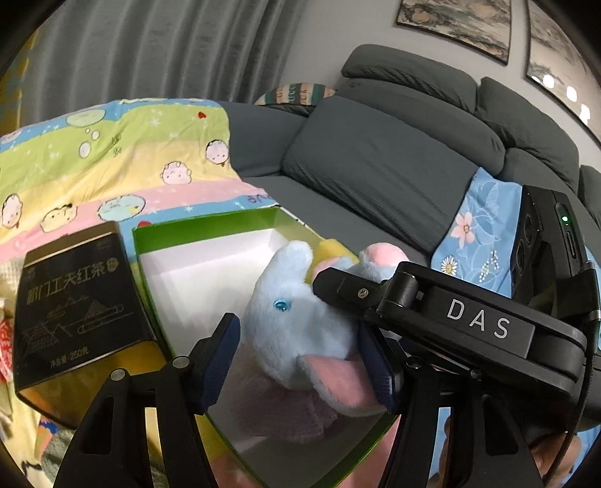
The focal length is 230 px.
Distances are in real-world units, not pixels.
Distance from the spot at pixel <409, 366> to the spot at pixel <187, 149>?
59.0 cm.
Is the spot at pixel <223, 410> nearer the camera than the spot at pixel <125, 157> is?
Yep.
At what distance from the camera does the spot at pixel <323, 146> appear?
65.4 cm.
